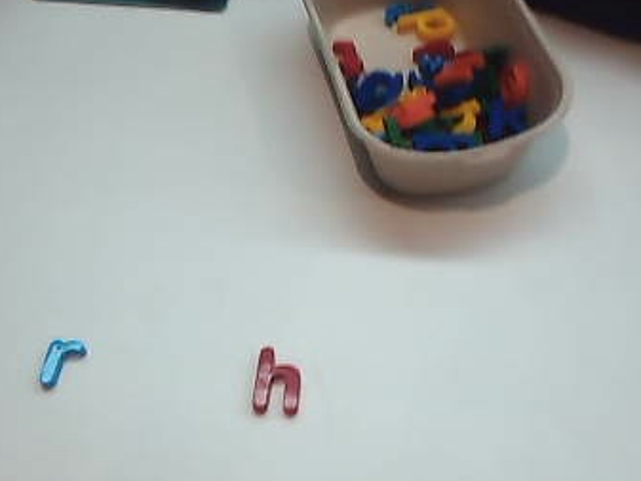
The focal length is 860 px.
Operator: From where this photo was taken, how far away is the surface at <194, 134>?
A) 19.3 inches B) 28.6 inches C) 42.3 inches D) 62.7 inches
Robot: A)
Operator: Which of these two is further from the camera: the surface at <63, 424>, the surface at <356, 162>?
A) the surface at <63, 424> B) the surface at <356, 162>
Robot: B)
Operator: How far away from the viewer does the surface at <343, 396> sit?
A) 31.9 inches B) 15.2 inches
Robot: B)
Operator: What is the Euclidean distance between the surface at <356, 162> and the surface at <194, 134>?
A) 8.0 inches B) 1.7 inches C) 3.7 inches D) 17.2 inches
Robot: C)
